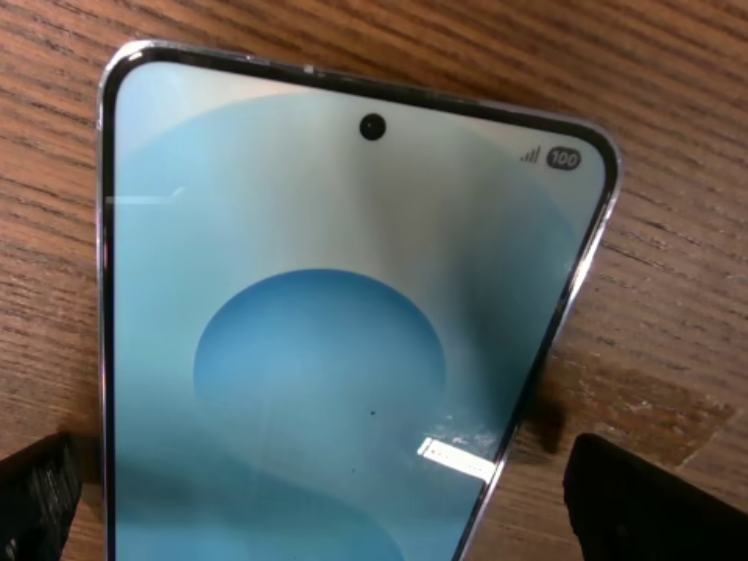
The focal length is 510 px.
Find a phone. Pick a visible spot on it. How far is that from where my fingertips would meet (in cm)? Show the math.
Where the fingertips would meet: pixel (323, 461), depth ≈ 9.5 cm
Phone: pixel (352, 218), depth ≈ 7.7 cm
Ahead = object depth − fingertip depth = 7.7 − 9.5 = -1.8 cm
Right of the fingertips ≈ 0.5 cm
Down from the fingertips ≈ -4.3 cm
Distance = √(ahead² + right² + down²) = √((-1.8)² + 0.5² + (-4.3)²) = 4.7 cm
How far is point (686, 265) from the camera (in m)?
0.087
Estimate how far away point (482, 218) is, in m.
0.078
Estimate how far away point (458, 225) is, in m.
0.079
